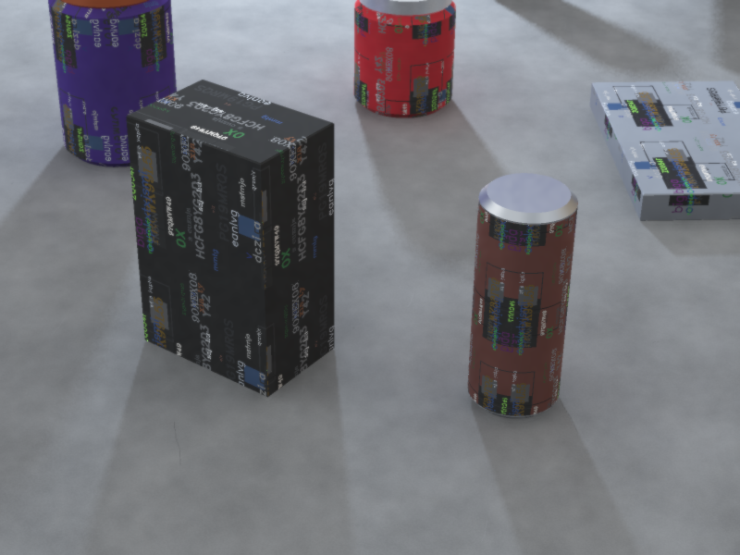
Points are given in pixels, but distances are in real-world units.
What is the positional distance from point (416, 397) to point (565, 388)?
89mm

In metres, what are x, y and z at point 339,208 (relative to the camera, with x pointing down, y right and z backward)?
(-0.049, -0.022, -1.027)

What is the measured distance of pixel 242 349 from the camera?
82.7cm

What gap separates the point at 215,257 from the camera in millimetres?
806

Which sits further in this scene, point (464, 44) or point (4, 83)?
point (464, 44)

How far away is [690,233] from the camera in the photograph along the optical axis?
100.2 cm

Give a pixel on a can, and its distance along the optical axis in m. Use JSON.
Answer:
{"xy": [521, 293], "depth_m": 0.770}

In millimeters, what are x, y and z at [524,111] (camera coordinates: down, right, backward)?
(-135, 126, -1170)

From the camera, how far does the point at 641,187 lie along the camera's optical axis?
3.327 feet

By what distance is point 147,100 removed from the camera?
3.454 ft

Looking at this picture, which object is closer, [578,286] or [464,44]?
[578,286]

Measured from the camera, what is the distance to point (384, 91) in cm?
114.1

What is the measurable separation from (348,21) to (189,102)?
0.54 m

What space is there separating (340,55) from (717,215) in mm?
399

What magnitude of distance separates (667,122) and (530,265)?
391 millimetres

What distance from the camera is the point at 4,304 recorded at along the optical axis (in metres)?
0.91

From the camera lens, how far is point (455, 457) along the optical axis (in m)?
0.79

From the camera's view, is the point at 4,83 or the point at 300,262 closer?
the point at 300,262
